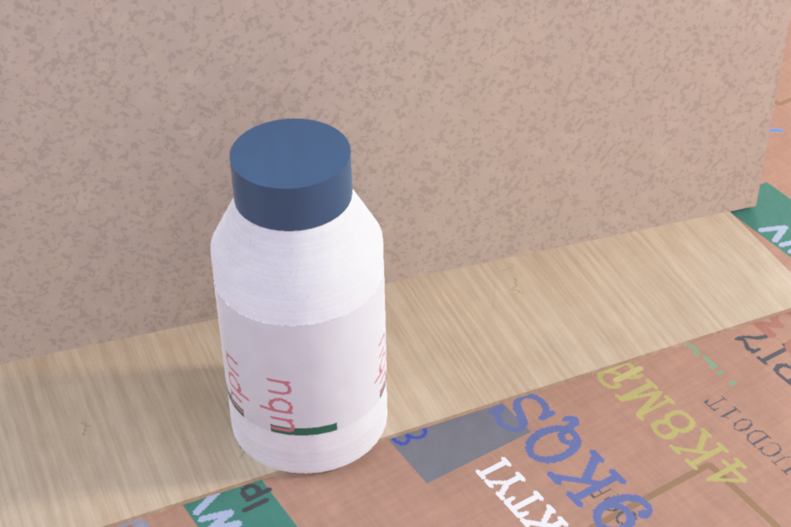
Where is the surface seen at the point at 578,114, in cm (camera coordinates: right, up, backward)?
(5.6, 4.5, -44.5)

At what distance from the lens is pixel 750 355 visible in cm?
43.9

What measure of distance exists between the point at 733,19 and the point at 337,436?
0.571 ft

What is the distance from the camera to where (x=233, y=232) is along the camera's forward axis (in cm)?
36.6

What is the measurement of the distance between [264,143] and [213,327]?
3.99 inches

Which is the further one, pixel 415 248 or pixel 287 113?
pixel 415 248

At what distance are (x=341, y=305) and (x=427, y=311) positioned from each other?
0.292 ft

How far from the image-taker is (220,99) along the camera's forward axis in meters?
0.404

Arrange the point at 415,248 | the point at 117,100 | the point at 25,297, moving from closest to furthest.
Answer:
the point at 117,100 → the point at 25,297 → the point at 415,248

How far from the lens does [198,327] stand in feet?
1.475

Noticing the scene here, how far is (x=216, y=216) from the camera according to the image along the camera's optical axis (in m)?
0.428

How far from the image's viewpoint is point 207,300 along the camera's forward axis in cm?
44.7

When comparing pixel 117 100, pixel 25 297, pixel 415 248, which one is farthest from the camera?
pixel 415 248

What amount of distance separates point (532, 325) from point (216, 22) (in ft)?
0.446

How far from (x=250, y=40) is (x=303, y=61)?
0.017m

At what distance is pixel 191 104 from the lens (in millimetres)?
402

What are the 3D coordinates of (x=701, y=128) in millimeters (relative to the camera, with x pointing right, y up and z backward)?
(97, 43, -464)

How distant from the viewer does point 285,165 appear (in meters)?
0.357

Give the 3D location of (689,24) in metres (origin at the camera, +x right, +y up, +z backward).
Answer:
(0.088, 0.071, -0.436)

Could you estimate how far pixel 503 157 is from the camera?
17.59 inches

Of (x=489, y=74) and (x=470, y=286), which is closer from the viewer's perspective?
(x=489, y=74)

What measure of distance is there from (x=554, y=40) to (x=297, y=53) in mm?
77
